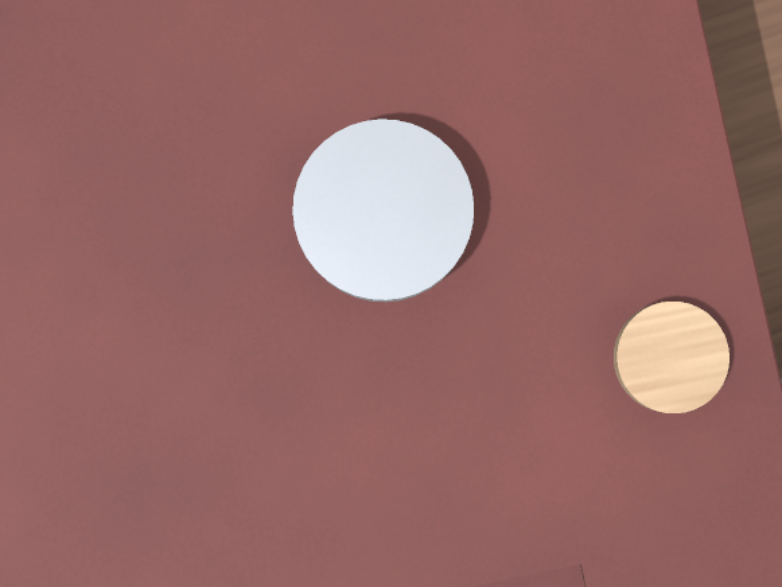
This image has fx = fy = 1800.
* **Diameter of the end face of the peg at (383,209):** 37 millimetres
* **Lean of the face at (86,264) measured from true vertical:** 90 degrees
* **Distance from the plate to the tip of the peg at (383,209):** 13 millimetres
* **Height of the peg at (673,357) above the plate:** 6 millimetres
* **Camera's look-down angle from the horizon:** 88 degrees
